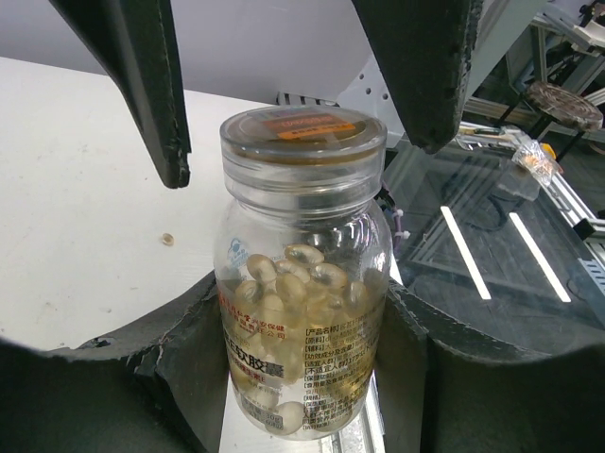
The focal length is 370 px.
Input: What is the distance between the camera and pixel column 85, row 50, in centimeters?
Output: 57.1 cm from the camera.
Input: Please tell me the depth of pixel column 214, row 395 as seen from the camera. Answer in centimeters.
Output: 10.5 cm.
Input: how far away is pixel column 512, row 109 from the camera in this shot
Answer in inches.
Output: Around 89.3 in.
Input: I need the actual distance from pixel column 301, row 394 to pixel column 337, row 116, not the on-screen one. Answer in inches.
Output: My estimate is 3.0 in.
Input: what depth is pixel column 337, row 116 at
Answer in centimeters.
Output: Approximately 9.3 cm.
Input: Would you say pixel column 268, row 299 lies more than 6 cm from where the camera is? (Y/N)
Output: Y.
